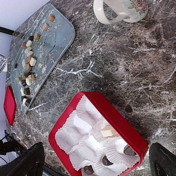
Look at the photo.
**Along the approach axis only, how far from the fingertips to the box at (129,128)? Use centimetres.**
11 centimetres in the pointing direction.

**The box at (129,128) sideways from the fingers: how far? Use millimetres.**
Roughly 62 millimetres right.

